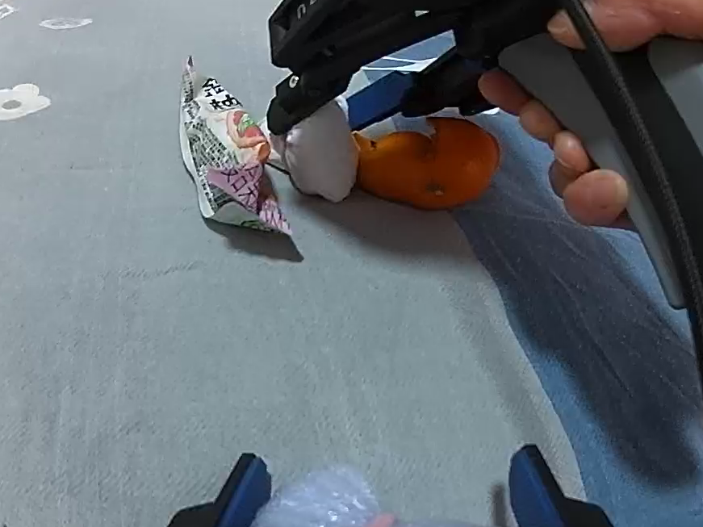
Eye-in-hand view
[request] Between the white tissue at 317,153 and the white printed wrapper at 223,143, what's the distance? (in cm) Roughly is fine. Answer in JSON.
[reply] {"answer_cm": 4}
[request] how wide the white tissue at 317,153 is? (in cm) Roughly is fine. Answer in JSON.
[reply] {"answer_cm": 3}
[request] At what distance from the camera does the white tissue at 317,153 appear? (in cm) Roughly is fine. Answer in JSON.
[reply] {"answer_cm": 20}
